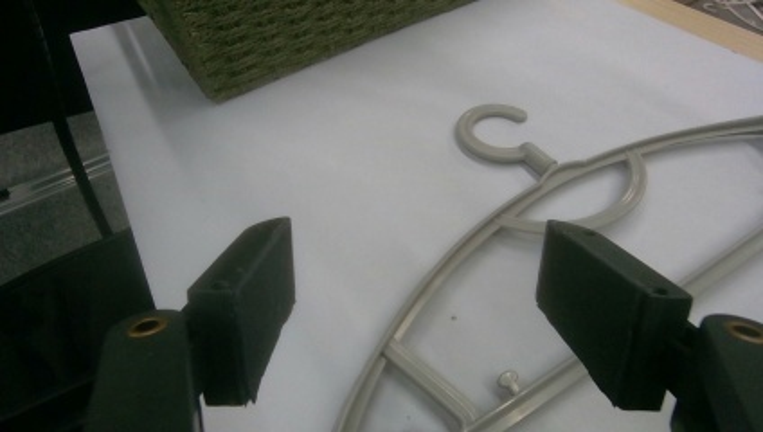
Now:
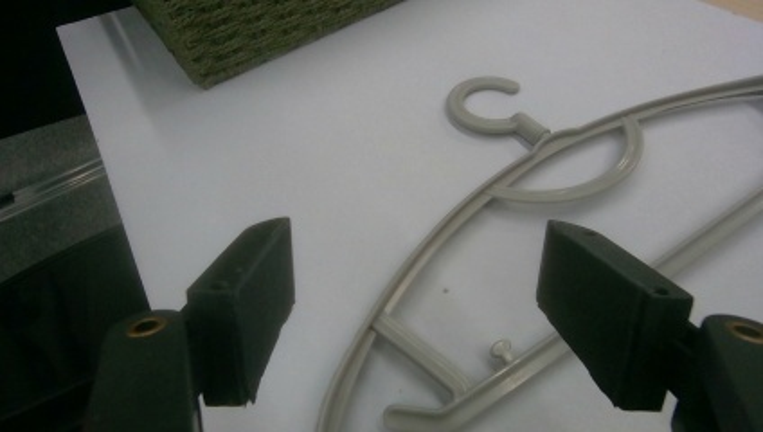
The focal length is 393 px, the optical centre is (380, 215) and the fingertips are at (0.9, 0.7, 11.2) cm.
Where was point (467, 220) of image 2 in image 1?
[476, 249]
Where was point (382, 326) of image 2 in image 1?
[392, 353]
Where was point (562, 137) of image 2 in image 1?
[569, 169]
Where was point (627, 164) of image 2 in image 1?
[631, 198]
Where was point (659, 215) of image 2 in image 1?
[662, 250]
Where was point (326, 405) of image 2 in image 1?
[337, 431]
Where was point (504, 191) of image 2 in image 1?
[512, 221]
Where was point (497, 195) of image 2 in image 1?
[505, 224]
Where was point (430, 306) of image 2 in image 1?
[439, 334]
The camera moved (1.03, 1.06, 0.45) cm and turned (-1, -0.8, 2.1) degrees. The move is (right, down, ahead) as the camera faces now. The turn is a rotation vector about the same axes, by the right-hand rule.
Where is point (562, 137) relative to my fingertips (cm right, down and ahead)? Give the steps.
Match in image 1: (569, 169)
Lens distortion: small
Without the rotation = (569, 169) rotated by (1, 0.8, -2.1) degrees = (574, 155)
Disparity in y = 155 − 137 = 18 px
Pixels from centre = 155 − 215 = -60 px
Depth = (focal length × move down − pixels from centre × move ahead) ÷ disparity = (393 × 1.06 − (-60) × 0.45) ÷ 18 = (416.58 − (-27)) ÷ 18 = 443.58 ÷ 18 = 24.6 cm
Right of the camera = (x − centre x) × depth ÷ focal length = (562 − 380) × 24.6 ÷ 393 = 11.4 cm
Down from the camera = (y − centre y) × depth ÷ focal length = (137 − 215) × 24.6 ÷ 393 = -4.9 cm
From the fingertips = (right, down, depth) − fingertips = (11.4, -4.9, 24.6) − (0.9, 0.7, 11.2) = (10.5, -5.6, 13.4) cm
Between the fingers? no
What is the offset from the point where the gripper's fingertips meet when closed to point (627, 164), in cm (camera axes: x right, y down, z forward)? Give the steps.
Match in image 1: (631, 198)
Lens distortion: small
Without the rotation = (631, 198) rotated by (1, 0.8, -2.1) degrees = (638, 182)
Disparity in y = 182 − 164 = 18 px
Pixels from centre = 182 − 215 = -33 px
Depth = (focal length × move down − pixels from centre × move ahead) ÷ disparity = (393 × 1.06 − (-33) × 0.45) ÷ 18 = (416.58 − (-14.85)) ÷ 18 = 431.43 ÷ 18 = 24.0 cm
Right of the camera = (x − centre x) × depth ÷ focal length = (627 − 380) × 24.0 ÷ 393 = 15.1 cm
Down from the camera = (y − centre y) × depth ÷ focal length = (164 − 215) × 24.0 ÷ 393 = -3.1 cm
From the fingertips = (right, down, depth) − fingertips = (15.1, -3.1, 24.0) − (0.9, 0.7, 11.2) = (14.2, -3.8, 12.8) cm
Between the fingers? no
